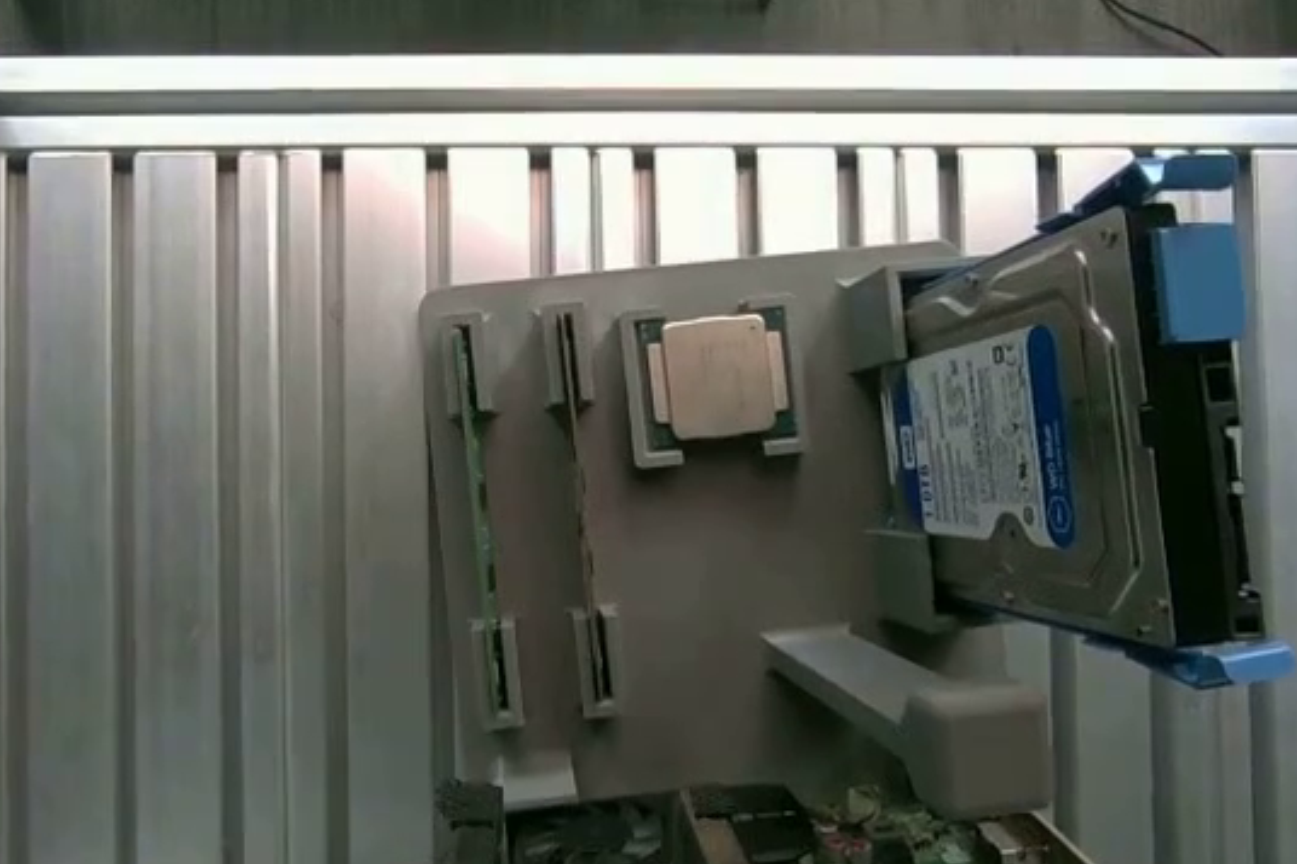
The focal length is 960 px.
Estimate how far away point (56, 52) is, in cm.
119.6
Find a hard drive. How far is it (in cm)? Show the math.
Position in the image: (1063, 432)
Edge pixels: (1054, 234), (1080, 630)
Apparent size = √((1080 − 1054)² + (630 − 234)²) = 397 px
Real size ≈ 10.2 cm
Depth = focal length × real size / apparent size = 960 × 10.2 / 397 = 24.7 cm
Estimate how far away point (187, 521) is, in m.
0.355
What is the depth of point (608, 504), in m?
0.354
